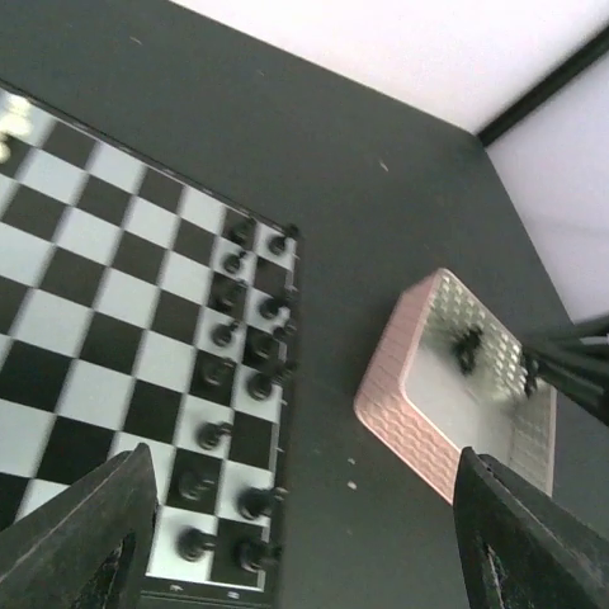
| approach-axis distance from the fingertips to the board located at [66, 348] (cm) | 15.4 |
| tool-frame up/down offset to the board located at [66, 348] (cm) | down 6.2 |
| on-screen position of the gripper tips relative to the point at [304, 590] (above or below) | above |
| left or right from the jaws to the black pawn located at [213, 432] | left |
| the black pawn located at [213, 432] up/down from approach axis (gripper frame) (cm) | down 11.5 |
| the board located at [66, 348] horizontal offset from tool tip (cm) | left 12.9 |
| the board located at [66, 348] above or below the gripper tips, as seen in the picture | above |
